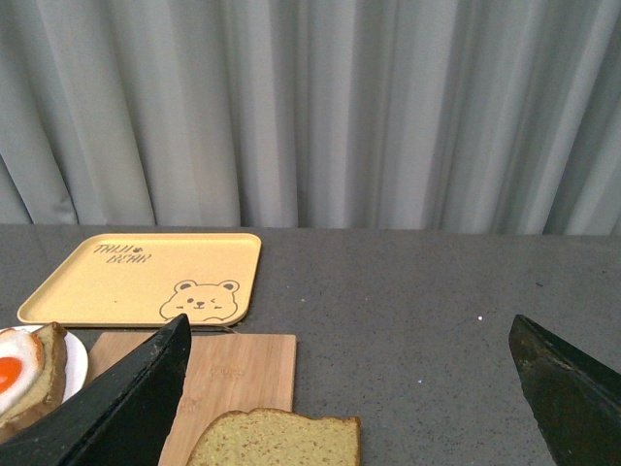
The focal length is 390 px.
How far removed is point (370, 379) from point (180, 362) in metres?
0.369

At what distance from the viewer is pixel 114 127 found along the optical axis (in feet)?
2.054

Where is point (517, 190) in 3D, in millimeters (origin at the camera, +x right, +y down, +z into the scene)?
(380, -86, 706)

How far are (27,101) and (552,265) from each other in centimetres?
89.2

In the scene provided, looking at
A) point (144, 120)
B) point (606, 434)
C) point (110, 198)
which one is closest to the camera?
point (606, 434)

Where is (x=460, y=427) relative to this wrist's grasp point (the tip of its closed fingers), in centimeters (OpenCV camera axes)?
(13.8, 16.3, 27.3)

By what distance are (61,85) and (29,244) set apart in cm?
28.5

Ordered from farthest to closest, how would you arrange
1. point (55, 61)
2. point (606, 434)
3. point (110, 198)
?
point (110, 198), point (55, 61), point (606, 434)

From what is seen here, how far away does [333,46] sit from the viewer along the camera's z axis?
23.20 inches

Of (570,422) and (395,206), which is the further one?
(395,206)

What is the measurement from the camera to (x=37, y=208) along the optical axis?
0.710 meters

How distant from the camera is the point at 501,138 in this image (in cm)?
63.1

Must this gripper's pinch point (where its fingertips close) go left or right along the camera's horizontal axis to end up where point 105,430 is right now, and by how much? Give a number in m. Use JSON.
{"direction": "left", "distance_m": 0.043}

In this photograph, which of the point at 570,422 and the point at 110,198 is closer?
the point at 570,422

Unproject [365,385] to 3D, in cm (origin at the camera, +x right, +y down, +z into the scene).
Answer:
(5.9, 16.1, 41.8)

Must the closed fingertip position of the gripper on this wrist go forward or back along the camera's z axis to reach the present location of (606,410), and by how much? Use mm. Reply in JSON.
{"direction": "back", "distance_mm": 30}

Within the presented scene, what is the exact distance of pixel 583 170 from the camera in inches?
26.08

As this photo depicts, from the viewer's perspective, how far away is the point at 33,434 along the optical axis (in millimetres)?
61

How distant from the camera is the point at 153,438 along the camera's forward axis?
0.266ft

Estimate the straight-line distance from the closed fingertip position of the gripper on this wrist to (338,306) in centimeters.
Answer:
43.8

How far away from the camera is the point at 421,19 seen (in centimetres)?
56.3

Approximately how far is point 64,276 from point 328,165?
46.2 cm

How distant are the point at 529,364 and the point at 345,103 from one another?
1.917ft

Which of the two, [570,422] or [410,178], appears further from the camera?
[410,178]

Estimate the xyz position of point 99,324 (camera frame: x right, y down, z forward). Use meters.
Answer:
(-0.271, 0.112, 0.491)

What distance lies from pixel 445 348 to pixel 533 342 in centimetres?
40.6

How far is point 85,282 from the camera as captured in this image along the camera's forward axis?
57.9 cm
